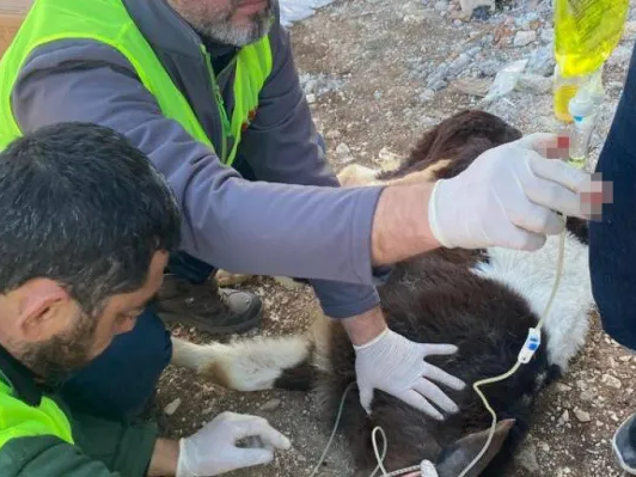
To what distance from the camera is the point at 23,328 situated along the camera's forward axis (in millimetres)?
1508

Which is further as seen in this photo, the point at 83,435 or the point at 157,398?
the point at 157,398

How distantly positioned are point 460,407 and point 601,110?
1.77m

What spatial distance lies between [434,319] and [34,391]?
149cm

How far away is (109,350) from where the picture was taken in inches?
89.3

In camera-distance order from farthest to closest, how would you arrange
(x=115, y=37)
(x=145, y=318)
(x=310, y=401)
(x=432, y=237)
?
(x=310, y=401) → (x=145, y=318) → (x=115, y=37) → (x=432, y=237)

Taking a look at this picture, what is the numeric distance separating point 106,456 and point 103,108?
979mm

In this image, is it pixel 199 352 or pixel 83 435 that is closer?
pixel 83 435

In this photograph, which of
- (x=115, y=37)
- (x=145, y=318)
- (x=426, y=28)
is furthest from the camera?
(x=426, y=28)

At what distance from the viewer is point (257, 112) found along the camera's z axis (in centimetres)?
266

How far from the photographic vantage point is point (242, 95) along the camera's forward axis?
7.96 ft

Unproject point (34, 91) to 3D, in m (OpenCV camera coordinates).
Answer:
(-0.67, -0.35, 1.85)

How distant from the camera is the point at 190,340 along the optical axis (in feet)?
10.3

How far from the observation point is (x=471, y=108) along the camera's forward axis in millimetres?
3906

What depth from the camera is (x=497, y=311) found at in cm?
275

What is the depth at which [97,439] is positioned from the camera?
2.15m

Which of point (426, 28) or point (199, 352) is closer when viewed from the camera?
point (199, 352)

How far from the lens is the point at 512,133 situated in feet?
11.3

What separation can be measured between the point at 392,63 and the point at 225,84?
2.18 m

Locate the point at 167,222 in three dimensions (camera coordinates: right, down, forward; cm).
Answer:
(-29, -3, 153)

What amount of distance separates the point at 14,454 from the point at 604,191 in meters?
1.15

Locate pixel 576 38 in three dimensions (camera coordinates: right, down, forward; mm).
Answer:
(668, -516, 2073)

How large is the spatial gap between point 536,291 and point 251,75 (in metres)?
1.29
